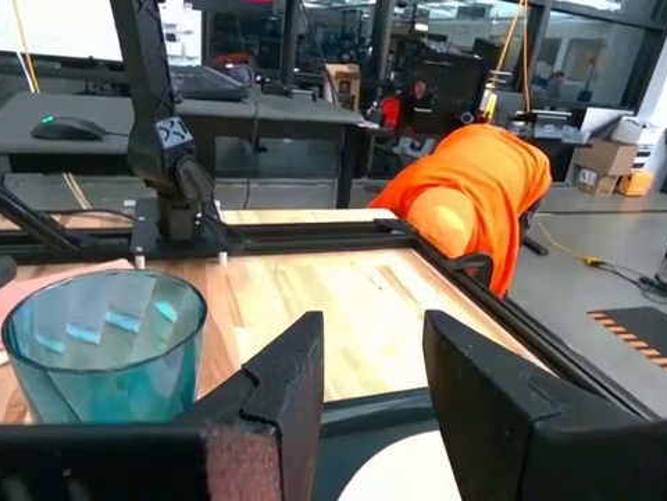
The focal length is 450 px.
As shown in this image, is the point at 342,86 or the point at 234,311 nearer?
the point at 234,311

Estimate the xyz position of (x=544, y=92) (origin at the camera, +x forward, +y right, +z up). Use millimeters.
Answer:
(5013, 2365, 1771)

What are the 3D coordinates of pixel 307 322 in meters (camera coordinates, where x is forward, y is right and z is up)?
(0.096, -0.005, -0.015)

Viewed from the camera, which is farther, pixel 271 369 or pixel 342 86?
pixel 342 86

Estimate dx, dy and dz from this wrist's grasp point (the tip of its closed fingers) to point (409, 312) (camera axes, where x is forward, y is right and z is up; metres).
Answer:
(0.463, 0.085, -0.060)

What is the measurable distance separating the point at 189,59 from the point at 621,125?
4871mm

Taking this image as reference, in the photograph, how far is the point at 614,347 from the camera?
90.37 inches

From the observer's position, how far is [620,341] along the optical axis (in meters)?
2.357

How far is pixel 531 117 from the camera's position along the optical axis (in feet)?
9.763

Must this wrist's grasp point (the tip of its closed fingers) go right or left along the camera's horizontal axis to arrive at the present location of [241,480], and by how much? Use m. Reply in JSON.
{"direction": "left", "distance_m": 0.020}

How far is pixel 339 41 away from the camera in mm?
3541

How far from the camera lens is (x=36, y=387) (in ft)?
0.636

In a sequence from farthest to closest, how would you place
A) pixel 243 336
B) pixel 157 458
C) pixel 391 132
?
pixel 391 132 → pixel 243 336 → pixel 157 458

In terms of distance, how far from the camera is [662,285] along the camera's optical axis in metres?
3.000

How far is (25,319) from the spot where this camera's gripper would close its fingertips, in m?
0.195

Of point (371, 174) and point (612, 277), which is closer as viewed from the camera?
point (612, 277)

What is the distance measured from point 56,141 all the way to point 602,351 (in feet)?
8.029

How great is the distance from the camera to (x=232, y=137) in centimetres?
101.9

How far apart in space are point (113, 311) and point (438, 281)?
0.489 m

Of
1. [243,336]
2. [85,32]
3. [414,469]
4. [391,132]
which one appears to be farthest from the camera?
[85,32]

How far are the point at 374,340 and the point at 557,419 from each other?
458 mm

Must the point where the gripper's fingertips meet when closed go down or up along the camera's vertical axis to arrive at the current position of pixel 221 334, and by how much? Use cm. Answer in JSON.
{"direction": "down", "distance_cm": 7.2}

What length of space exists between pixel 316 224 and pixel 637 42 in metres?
5.960

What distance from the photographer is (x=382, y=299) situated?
1.951ft

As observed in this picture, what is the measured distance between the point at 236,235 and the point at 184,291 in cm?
43.5

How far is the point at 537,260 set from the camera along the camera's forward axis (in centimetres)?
322.9

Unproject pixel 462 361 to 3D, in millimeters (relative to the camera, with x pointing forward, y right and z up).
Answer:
(81, 23, -20)
